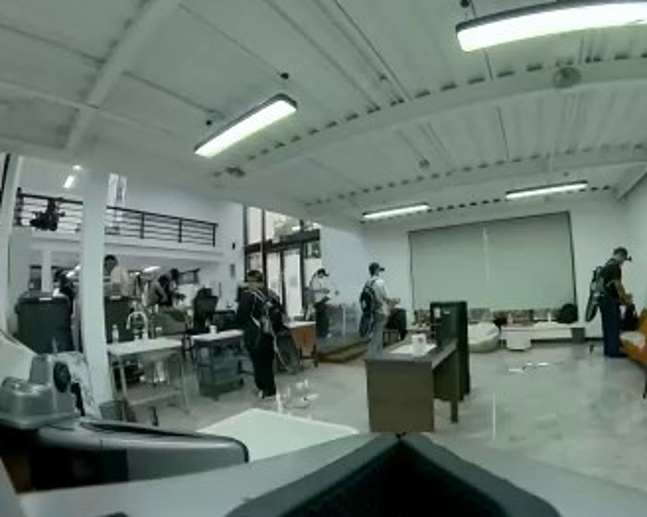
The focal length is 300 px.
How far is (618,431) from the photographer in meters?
1.252

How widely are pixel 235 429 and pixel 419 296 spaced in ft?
15.899

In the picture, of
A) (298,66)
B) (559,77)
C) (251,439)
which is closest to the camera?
(251,439)

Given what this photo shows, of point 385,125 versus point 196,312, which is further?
point 196,312

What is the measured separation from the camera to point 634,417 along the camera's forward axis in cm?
132.1

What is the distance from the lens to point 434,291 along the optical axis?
5.500m

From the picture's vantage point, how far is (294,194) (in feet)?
16.733

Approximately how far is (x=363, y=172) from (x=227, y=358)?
324.7 cm

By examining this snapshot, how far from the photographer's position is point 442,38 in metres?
1.748

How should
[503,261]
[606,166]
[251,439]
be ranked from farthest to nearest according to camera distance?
[503,261]
[606,166]
[251,439]

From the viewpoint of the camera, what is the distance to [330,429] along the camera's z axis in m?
1.254

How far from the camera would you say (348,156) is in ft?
12.209

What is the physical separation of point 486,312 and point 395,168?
3.115m

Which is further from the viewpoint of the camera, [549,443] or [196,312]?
[196,312]

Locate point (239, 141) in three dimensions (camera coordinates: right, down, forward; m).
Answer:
(-0.965, -1.307, 3.362)

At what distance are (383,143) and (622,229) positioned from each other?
4243mm

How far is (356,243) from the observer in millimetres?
5978

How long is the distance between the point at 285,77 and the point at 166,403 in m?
3.703

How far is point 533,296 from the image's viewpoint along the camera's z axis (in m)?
4.372

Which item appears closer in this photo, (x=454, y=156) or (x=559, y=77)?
(x=559, y=77)

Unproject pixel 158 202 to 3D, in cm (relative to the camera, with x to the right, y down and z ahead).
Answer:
(-336.8, -115.6, 603.7)

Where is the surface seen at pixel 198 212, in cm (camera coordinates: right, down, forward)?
(-257.2, -95.4, 620.5)

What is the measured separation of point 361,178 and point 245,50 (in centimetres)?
263.3
